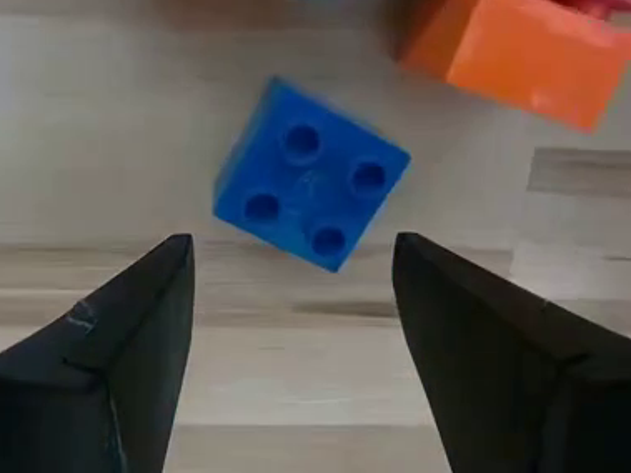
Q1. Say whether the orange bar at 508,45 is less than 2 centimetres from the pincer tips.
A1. no

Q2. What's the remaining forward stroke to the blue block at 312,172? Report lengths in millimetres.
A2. 13 millimetres

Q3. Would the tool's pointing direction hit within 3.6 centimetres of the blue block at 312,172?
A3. yes

